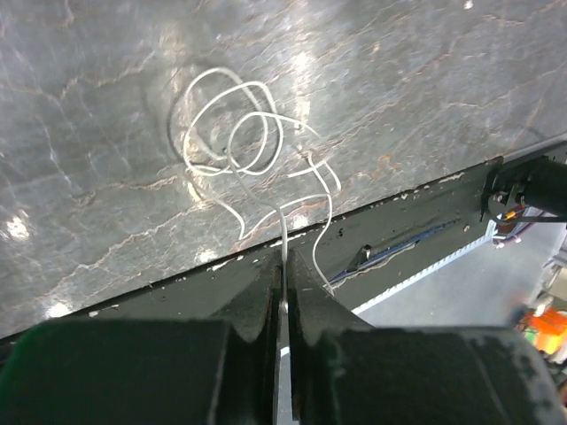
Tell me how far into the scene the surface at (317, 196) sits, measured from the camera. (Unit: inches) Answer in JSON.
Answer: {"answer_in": 10}
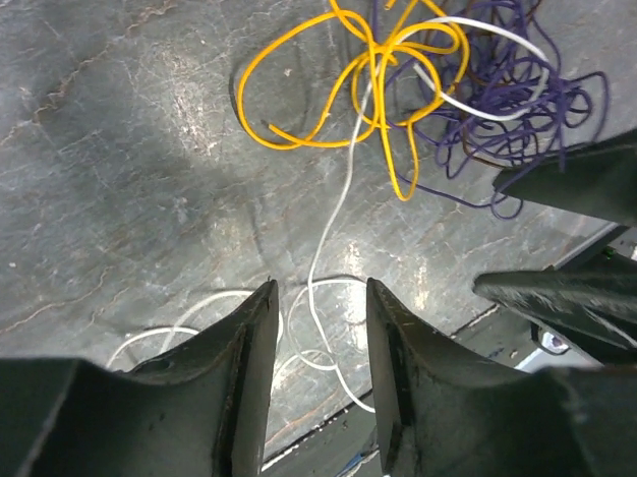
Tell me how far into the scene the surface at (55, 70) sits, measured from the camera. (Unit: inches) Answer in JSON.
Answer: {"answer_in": 5}
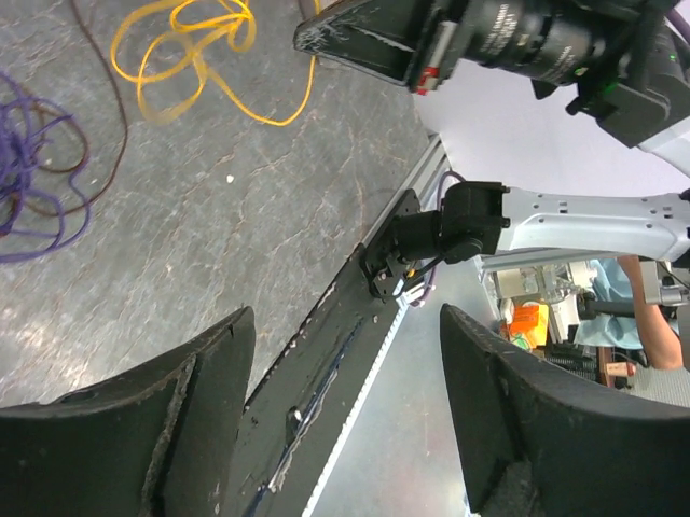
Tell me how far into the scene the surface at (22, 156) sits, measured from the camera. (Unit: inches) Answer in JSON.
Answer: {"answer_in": 9}
